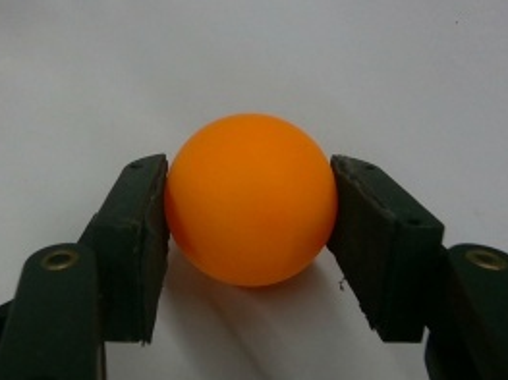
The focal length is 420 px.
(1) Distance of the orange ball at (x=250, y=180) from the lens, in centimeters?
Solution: Approximately 7 cm
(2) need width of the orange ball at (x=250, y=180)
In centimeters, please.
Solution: Approximately 3 cm
